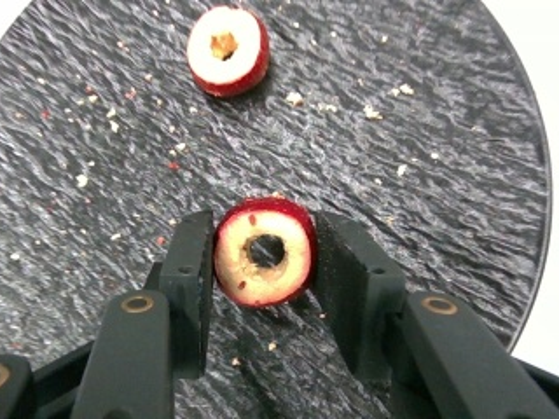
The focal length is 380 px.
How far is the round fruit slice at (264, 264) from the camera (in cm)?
9.9
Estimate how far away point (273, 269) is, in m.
0.100
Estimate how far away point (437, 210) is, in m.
0.118
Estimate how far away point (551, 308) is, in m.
0.122
